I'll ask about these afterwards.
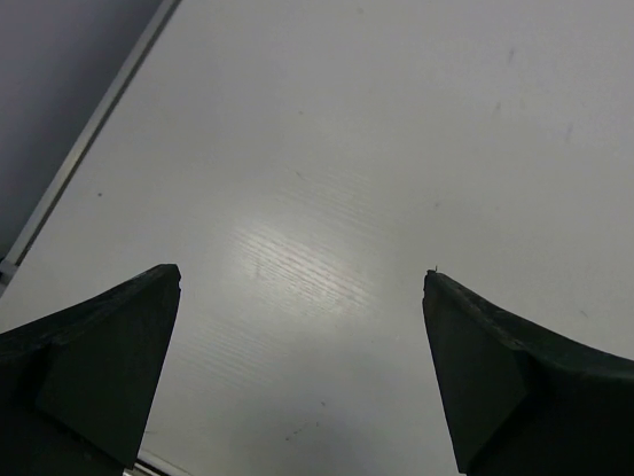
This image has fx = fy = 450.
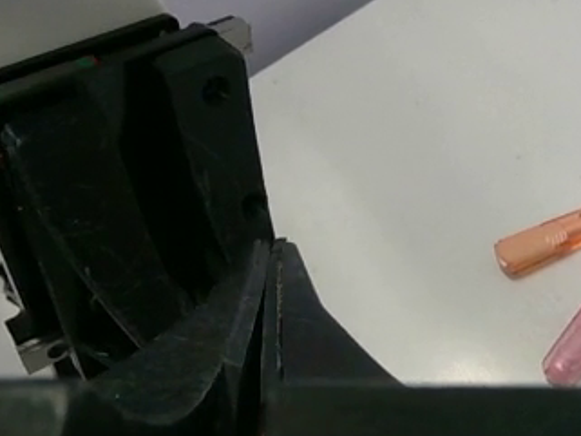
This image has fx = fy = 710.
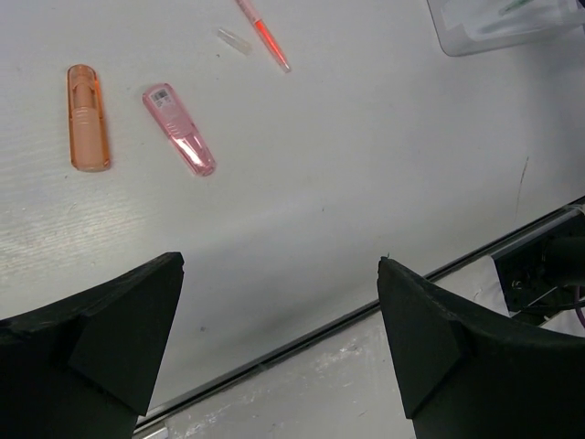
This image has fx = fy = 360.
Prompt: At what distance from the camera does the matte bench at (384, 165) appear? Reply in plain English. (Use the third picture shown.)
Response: About 0.399m from the camera.

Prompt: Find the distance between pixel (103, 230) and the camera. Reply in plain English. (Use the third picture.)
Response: Roughly 0.289m from the viewpoint.

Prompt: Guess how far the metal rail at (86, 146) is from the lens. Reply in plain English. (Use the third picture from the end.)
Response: About 0.394m from the camera.

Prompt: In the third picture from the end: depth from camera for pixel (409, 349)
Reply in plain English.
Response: The depth is 0.353m.

